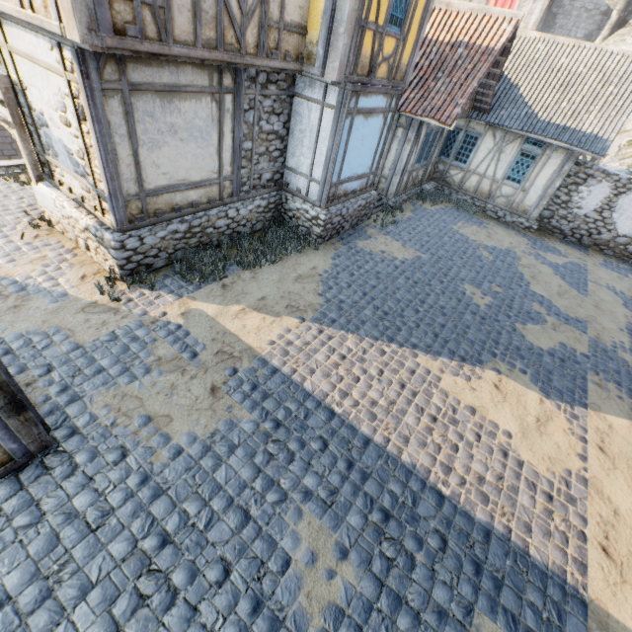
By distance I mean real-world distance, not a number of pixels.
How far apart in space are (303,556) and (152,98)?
24.5 feet

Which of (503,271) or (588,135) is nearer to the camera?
(503,271)

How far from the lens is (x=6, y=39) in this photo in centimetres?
549

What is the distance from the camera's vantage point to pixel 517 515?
15.4ft

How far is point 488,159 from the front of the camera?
46.3 ft

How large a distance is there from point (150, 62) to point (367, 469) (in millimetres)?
7442

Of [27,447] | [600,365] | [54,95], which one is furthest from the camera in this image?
[600,365]

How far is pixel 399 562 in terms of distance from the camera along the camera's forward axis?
399 cm

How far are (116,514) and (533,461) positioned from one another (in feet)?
20.9

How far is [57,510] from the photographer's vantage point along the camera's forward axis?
12.2ft

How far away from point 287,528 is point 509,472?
3.74 metres

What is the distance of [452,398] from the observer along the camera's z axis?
6.15 m

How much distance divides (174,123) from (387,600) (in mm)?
8219

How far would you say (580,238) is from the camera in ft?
46.5

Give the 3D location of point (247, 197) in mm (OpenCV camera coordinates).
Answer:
(-1866, -3236, 8594)

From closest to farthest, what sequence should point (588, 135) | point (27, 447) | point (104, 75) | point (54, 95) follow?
point (27, 447), point (104, 75), point (54, 95), point (588, 135)

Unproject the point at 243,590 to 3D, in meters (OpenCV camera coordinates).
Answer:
(-0.81, 3.04, 3.51)

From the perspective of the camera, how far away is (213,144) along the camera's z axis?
23.0 feet

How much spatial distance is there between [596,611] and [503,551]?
3.88 ft

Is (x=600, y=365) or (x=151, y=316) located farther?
(x=600, y=365)

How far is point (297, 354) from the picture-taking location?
6.21 m

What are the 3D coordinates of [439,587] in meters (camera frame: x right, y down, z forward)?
(1.52, 3.33, 3.88)

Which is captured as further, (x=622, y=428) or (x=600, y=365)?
(x=600, y=365)
